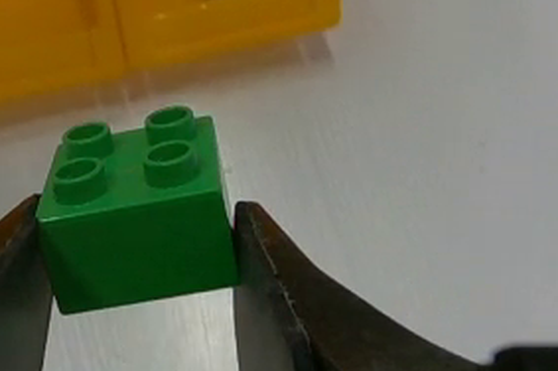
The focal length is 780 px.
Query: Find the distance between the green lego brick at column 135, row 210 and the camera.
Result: About 124 mm.
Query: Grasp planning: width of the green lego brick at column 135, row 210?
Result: About 30 mm.
